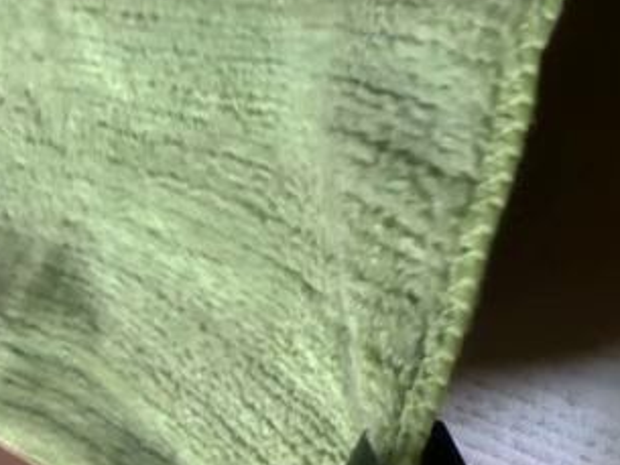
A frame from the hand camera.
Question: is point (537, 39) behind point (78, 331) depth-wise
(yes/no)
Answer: no

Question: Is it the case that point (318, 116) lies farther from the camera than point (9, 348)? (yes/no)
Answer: no

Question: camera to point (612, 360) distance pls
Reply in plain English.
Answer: The z-distance from the camera to point (612, 360) is 4 inches.

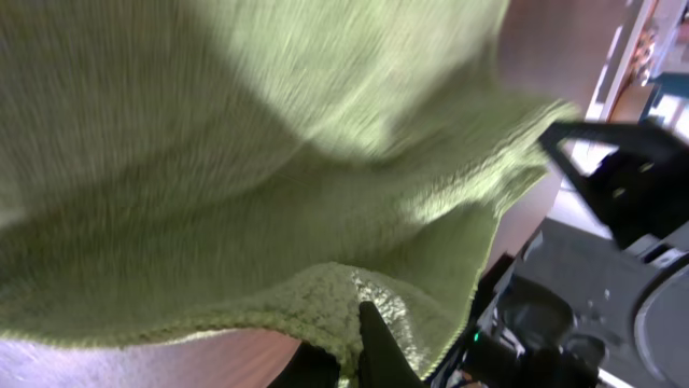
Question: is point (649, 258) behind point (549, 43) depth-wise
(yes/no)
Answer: no

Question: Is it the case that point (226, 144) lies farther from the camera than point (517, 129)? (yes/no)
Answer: no

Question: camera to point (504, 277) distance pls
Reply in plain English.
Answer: The z-distance from the camera to point (504, 277) is 23 inches.

